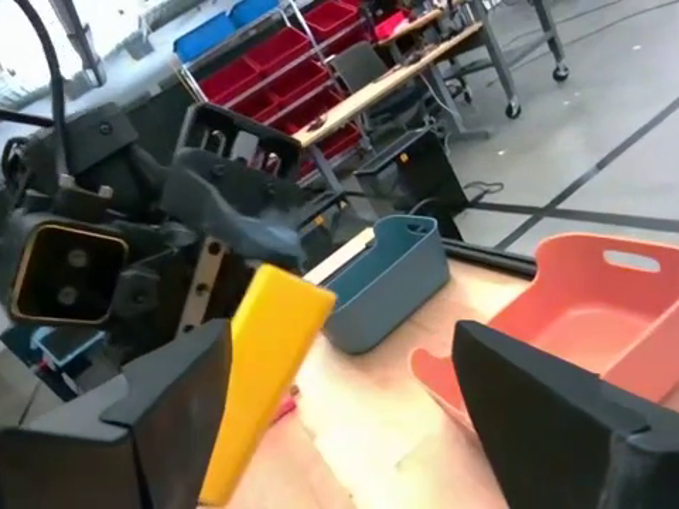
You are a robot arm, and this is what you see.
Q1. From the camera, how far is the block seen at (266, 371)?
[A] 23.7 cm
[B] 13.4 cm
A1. [B] 13.4 cm

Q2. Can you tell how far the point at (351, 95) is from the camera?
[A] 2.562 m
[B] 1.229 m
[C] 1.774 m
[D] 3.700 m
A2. [D] 3.700 m

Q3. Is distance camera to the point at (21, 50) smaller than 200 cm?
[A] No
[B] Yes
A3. [A] No

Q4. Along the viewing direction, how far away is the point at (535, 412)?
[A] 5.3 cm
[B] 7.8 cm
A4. [B] 7.8 cm

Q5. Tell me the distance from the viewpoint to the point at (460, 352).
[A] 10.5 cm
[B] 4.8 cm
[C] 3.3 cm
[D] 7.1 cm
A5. [A] 10.5 cm

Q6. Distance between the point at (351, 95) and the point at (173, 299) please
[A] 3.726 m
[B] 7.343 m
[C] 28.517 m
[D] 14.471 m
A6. [A] 3.726 m

